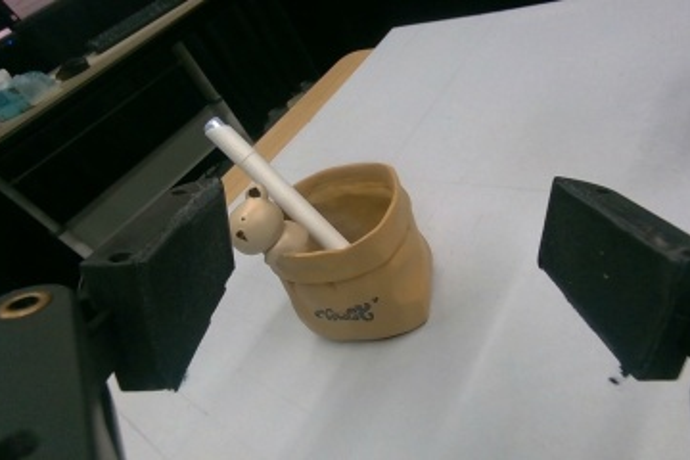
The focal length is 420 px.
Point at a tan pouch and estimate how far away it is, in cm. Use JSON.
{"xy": [359, 286], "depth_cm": 19.8}
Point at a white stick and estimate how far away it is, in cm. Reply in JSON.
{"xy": [221, 133], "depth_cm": 21.6}
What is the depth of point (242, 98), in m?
2.056
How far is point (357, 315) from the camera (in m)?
0.213
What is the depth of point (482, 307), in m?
0.224
